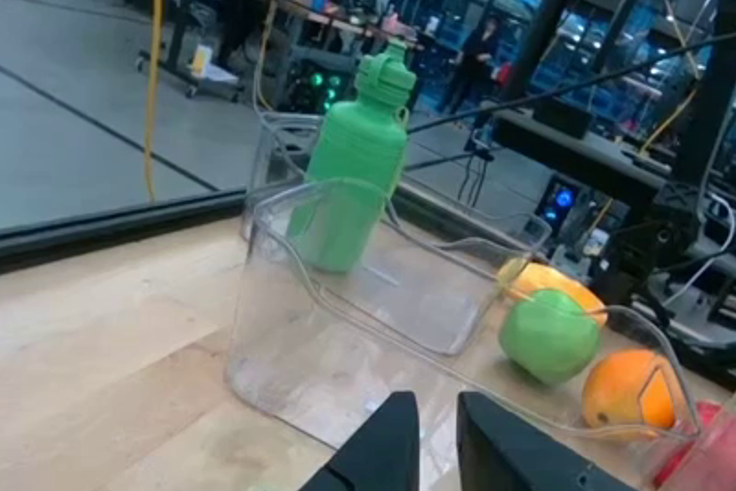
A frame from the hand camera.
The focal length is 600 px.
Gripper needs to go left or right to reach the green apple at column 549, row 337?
right
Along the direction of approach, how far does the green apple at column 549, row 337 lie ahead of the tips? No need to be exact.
35 centimeters
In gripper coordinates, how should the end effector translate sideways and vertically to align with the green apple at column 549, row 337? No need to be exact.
12 centimeters right, then 13 centimeters down
